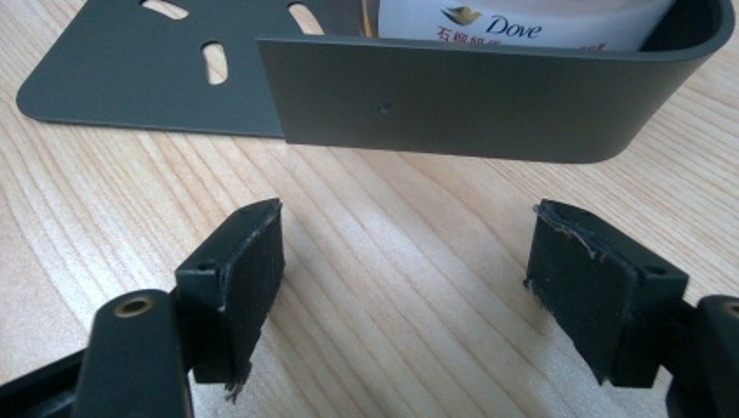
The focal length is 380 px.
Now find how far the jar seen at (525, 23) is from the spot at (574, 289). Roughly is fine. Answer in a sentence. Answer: In the real scene, the spot at (574, 289) and the jar seen at (525, 23) are separated by 6 cm, point to point.
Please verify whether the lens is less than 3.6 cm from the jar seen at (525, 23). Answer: no
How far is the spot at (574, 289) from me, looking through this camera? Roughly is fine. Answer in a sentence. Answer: By my estimate, the spot at (574, 289) is 7 cm from the camera.
